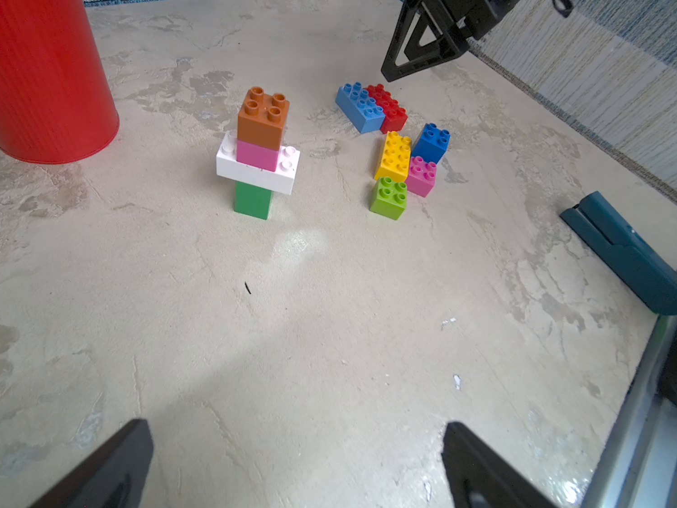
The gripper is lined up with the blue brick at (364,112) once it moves 7.7 cm right and 7.5 cm up.
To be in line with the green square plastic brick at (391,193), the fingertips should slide 9.3 cm right.
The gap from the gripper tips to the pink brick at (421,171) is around 31.8 cm.
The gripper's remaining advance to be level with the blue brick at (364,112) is 35.3 cm.
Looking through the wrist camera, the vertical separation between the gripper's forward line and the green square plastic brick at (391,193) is 0.6 cm up.
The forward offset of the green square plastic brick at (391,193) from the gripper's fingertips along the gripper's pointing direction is 25.2 cm.
